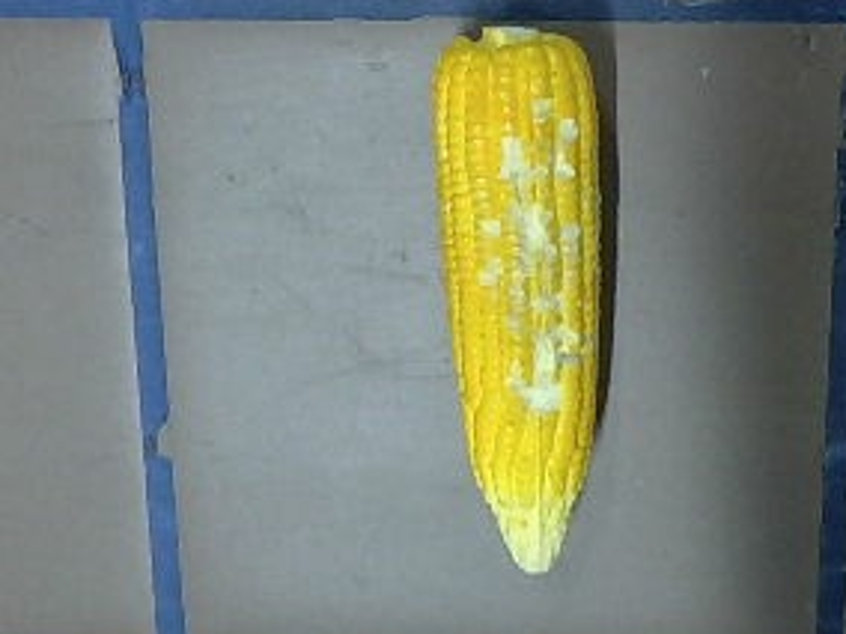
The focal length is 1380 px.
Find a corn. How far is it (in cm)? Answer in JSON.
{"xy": [513, 93], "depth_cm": 40.7}
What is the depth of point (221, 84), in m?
0.453
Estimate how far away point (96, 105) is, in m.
0.454
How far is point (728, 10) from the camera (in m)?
0.446
